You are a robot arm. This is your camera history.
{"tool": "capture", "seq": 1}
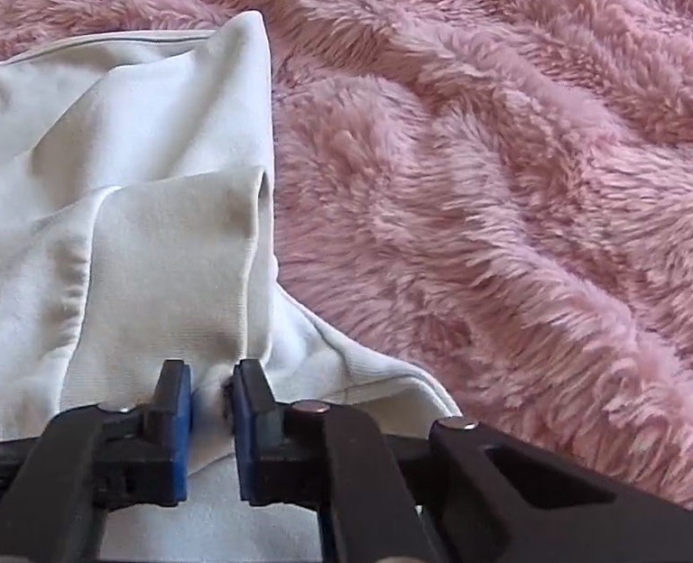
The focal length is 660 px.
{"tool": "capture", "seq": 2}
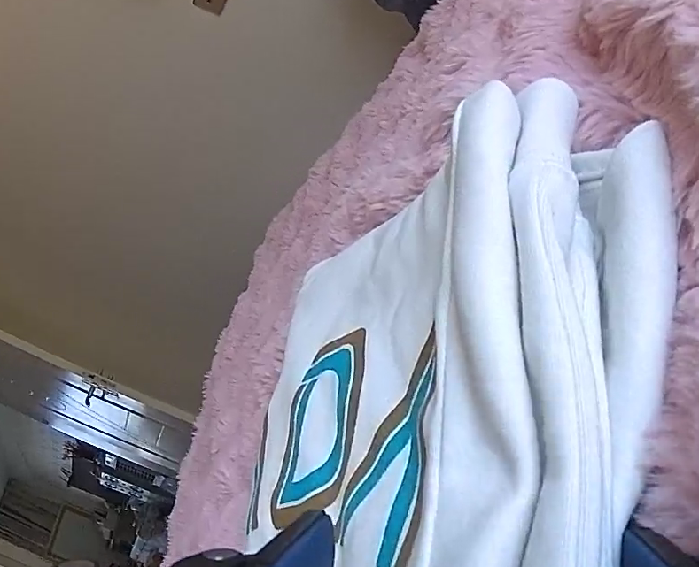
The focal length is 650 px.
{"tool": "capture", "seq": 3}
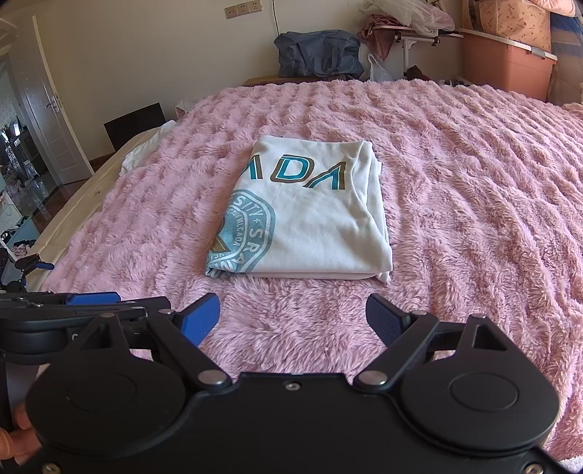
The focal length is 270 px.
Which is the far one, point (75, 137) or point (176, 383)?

point (75, 137)

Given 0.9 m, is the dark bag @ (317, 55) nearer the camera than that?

no

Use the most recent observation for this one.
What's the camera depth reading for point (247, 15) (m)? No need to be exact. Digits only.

1.35

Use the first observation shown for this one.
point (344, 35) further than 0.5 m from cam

no

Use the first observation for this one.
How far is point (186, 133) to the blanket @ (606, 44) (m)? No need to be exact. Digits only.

0.17

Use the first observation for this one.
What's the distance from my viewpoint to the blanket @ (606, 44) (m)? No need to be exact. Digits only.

0.24

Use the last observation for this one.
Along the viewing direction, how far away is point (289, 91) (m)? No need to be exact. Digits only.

0.88

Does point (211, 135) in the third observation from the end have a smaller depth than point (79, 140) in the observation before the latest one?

yes

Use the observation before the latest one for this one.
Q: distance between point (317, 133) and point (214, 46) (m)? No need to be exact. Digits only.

0.40

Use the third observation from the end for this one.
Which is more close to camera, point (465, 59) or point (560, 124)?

point (560, 124)

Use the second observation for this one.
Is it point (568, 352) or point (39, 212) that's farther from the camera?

point (39, 212)

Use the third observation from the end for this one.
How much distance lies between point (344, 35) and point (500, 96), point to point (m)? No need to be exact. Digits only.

0.10

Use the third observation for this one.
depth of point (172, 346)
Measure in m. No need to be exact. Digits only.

0.06

